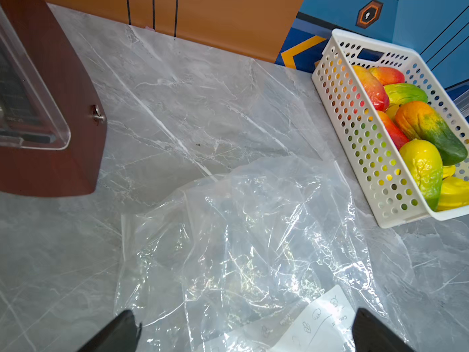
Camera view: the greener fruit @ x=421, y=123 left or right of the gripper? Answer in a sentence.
With respect to the fingers, the greener fruit @ x=421, y=123 is located on the right.
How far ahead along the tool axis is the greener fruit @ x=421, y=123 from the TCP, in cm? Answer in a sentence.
Along the tool axis, the greener fruit @ x=421, y=123 sits beyond the tool tip by 32 cm.
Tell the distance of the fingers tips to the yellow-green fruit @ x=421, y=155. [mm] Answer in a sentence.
The gap between the jaw tips and the yellow-green fruit @ x=421, y=155 is about 373 mm.
